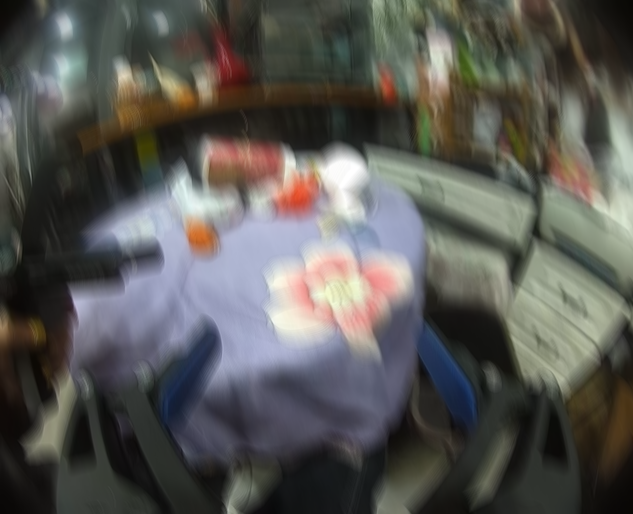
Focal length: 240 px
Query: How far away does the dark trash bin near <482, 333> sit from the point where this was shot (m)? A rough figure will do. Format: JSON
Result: {"answer_m": 0.41}
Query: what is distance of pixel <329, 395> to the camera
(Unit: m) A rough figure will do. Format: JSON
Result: {"answer_m": 0.19}
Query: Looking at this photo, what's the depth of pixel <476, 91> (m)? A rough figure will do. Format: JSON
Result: {"answer_m": 0.65}
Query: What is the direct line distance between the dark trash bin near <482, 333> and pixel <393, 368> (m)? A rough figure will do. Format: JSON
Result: {"answer_m": 0.31}
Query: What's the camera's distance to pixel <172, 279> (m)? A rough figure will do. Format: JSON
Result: {"answer_m": 0.26}
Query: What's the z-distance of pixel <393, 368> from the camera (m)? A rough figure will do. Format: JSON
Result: {"answer_m": 0.25}
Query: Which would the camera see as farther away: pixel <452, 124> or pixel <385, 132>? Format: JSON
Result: {"answer": "pixel <385, 132>"}
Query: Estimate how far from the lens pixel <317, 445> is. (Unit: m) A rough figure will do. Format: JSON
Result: {"answer_m": 0.23}
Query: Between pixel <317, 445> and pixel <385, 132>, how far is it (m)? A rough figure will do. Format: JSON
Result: {"answer_m": 1.66}
